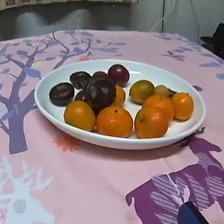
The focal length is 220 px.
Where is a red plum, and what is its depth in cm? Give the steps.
Location: (119, 75)
Opposite edges: (111, 65), (126, 83)
Apparent size = √((126 - 111)² + (83 - 65)²) = 23 px
Physical size ≈ 4.0 cm
Depth = focal length · physical size / apparent size = 220 · 4.0 / 23 = 38.3 cm
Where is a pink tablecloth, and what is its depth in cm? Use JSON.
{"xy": [91, 194], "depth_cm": 21.4}
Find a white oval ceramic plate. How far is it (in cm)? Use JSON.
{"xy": [162, 76], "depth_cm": 38.4}
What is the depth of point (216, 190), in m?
0.216
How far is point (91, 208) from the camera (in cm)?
20.3
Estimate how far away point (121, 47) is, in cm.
57.5
